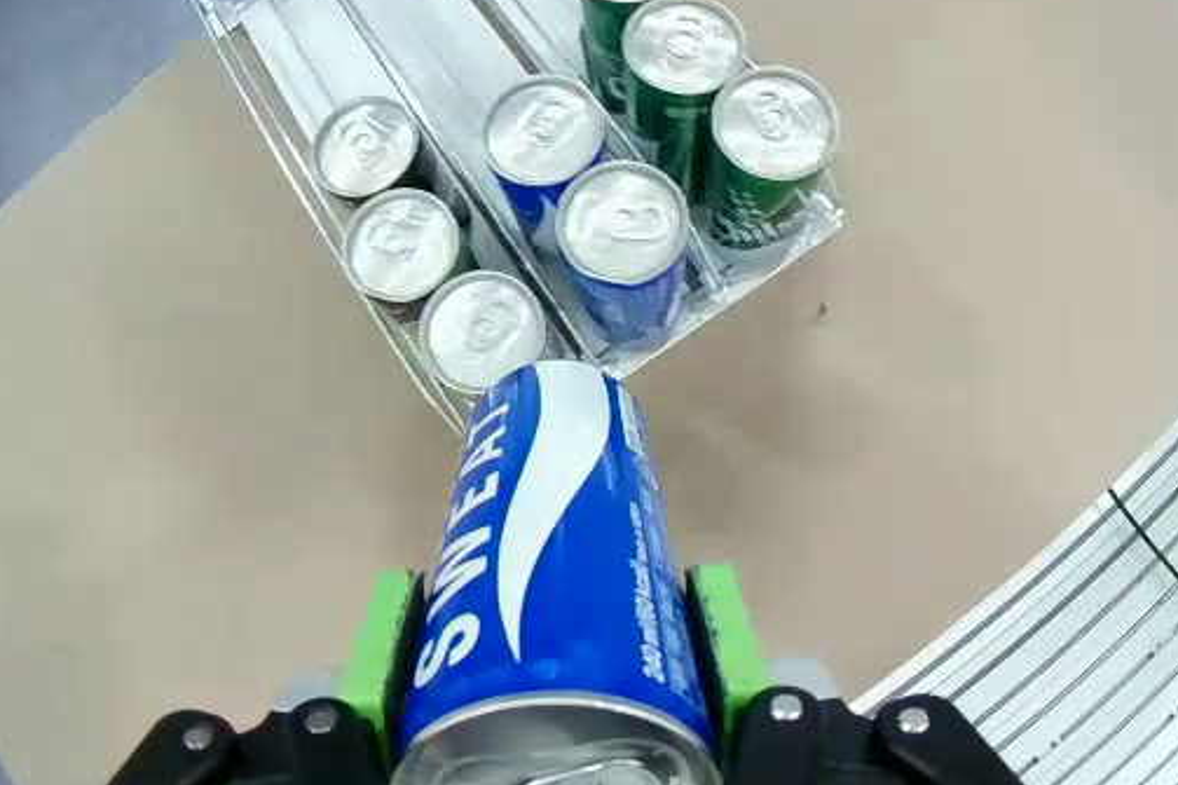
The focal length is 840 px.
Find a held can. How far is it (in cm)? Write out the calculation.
Location: (551, 589)
Edges: (424, 616), (688, 630)
Span in the image = √((688 − 424)² + (630 − 616)²) = 264 px
Physical span ≈ 4.2 cm
Distance from the camera = focal length × physical span ÷ span in the image = 840 × 4.2 ÷ 264 = 13.4 cm
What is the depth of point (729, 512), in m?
0.439
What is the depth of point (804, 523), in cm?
43.3
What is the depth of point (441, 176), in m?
0.405
